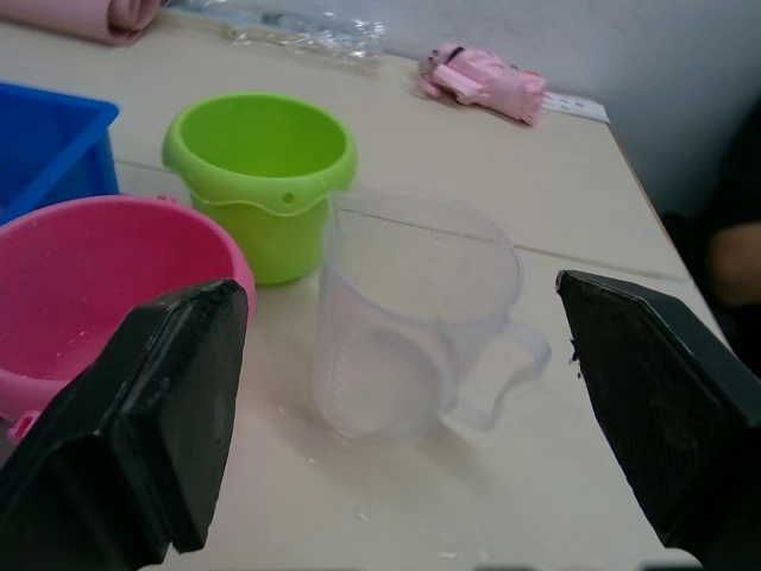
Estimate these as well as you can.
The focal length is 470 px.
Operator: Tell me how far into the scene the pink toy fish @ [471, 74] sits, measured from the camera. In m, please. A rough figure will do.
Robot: 0.60
